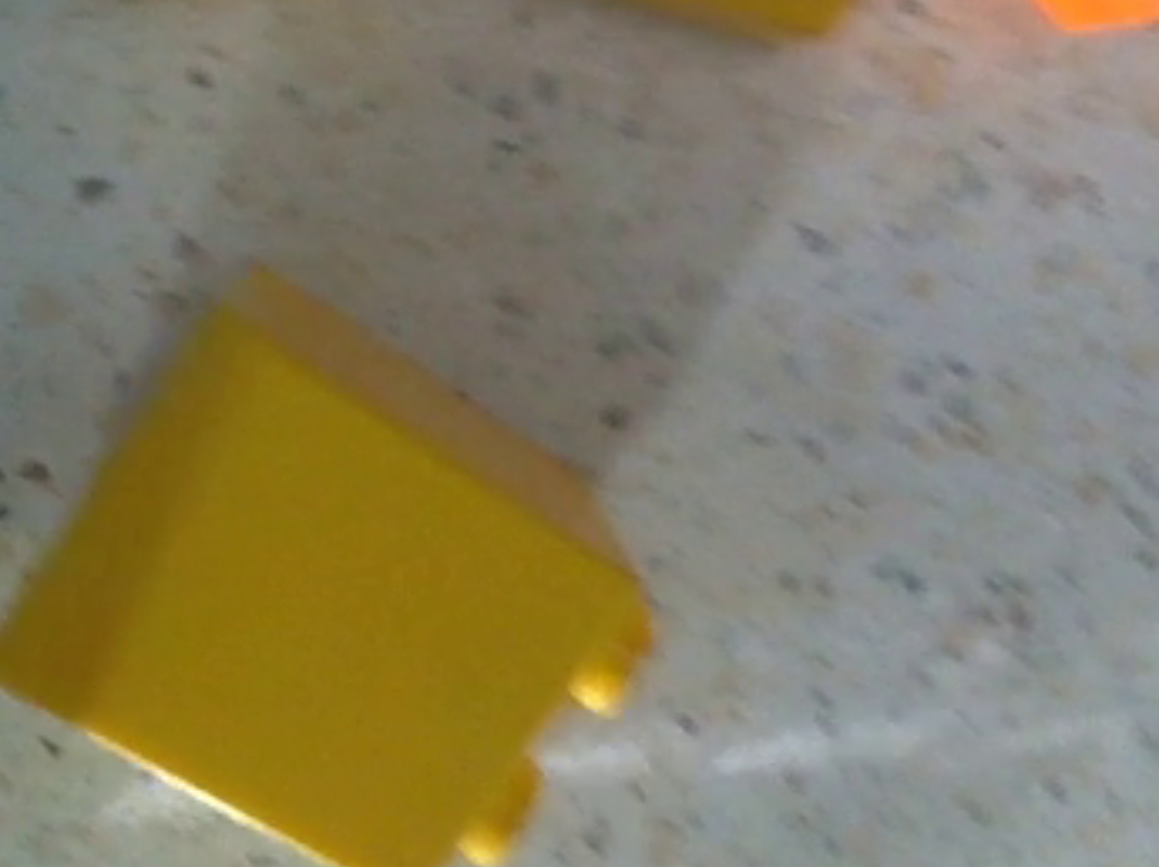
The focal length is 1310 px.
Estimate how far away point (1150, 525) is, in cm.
13.8
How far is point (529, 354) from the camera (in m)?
0.125
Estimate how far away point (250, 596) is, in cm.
9.3
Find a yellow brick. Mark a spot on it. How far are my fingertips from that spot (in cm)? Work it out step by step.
Where the fingertips would meet: pixel (588, 865), depth ~ 9.3 cm
Yellow brick: pixel (320, 606), depth ~ 9.4 cm
Ahead = object depth - fingertip depth = 9.4 - 9.3 = 0.1 cm
Right of the fingertips ~ -1.9 cm
Down from the fingertips ~ -1.8 cm
Distance = sqrt(ahead**2 + right**2 + down**2) = sqrt(0.1**2 + (-1.9)**2 + (-1.8)**2) = 2.6 cm
